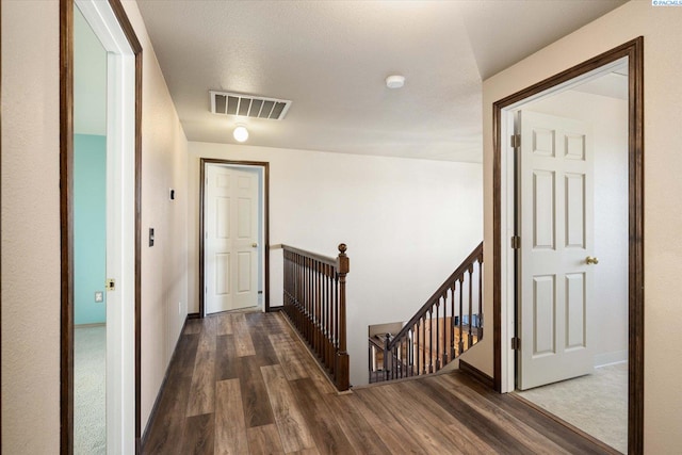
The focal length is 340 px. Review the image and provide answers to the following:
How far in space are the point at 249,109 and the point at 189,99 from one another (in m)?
0.51

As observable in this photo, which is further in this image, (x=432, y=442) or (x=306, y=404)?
(x=306, y=404)

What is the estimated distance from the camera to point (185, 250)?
13.6ft

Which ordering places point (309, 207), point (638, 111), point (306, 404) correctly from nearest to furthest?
point (638, 111) < point (306, 404) < point (309, 207)

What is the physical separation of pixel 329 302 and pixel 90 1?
2.27 metres

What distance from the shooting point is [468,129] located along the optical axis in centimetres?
380

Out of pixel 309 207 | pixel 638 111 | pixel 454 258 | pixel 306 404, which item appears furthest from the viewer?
pixel 454 258

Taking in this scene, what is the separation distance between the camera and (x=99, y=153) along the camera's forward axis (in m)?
4.11

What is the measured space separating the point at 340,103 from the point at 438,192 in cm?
316

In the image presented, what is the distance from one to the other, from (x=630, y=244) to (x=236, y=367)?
2.72 m

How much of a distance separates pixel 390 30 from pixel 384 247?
3.73 meters

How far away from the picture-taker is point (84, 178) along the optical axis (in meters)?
4.00

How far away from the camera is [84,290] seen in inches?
160

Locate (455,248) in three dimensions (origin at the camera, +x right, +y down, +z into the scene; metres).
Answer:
(1.96, 0.36, 5.77)

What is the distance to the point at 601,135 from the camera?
2836 millimetres

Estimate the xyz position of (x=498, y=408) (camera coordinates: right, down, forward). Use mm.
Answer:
(1002, 1154, 2150)

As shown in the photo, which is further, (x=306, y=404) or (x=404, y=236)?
(x=404, y=236)

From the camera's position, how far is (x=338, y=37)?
1936 mm

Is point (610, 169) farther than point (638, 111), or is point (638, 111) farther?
point (610, 169)

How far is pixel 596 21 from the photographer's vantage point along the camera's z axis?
1.75 metres

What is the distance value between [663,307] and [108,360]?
2528mm

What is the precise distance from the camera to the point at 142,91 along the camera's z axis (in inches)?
68.3

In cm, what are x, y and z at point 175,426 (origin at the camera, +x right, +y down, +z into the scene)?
(-94, 114, 192)
